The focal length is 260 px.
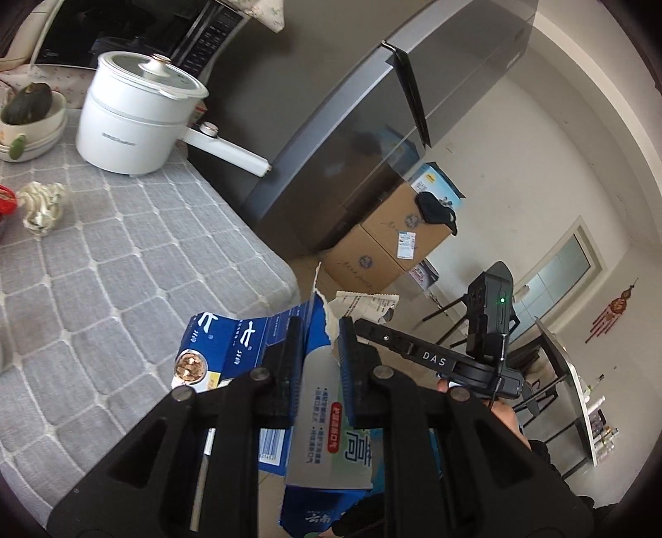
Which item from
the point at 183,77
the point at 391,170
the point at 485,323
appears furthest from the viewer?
the point at 391,170

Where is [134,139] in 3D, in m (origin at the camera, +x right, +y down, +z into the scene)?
(-0.292, -0.191, 0.286)

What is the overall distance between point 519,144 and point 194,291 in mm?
3236

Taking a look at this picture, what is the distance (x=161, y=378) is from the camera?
20.6 centimetres

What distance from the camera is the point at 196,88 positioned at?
34.1 cm

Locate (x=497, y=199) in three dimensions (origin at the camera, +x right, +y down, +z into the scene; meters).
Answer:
(1.947, -0.674, 2.248)

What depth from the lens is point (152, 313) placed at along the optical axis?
9.69 inches

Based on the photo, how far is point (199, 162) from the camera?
720 millimetres

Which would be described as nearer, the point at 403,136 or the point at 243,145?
the point at 243,145

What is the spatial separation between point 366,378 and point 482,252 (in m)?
2.945

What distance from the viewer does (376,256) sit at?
120.1 centimetres

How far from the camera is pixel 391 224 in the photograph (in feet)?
3.722

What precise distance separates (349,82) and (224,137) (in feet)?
1.316

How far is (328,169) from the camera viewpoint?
0.657 metres

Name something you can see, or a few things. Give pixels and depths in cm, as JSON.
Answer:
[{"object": "packet", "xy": [364, 304], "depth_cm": 26.5}]

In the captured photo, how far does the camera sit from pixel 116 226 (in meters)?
0.273

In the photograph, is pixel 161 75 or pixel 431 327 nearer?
pixel 161 75

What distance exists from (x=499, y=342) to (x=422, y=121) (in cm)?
88.4
